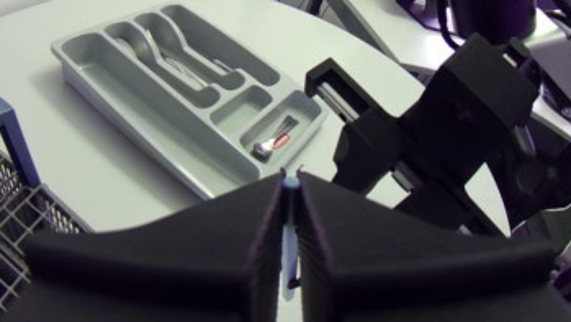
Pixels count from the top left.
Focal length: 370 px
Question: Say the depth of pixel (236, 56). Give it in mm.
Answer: 623 mm

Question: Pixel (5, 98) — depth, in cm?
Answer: 41.1 cm

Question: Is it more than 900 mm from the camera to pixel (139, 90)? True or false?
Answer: false

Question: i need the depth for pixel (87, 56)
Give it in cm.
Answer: 50.3 cm

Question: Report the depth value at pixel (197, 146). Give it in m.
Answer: 0.491 m

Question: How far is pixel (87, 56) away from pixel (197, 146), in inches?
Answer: 9.2 in

